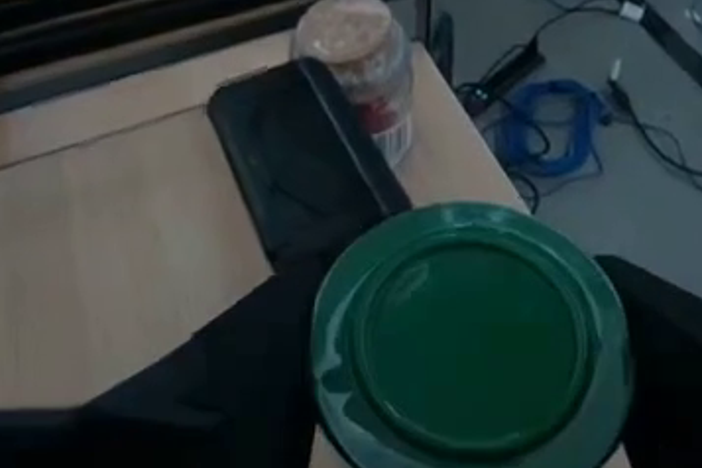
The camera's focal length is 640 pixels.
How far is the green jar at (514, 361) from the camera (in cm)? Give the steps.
True size ≈ 4.2 cm
Endpoints: (309, 361), (632, 361)
Apparent size = 632 − 309 = 323 px
Distance from the camera = focal length × true size ÷ apparent size = 640 × 4.2 ÷ 323 = 8.3 cm
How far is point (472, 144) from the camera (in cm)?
24.3
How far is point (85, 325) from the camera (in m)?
0.204
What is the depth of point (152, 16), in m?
0.500
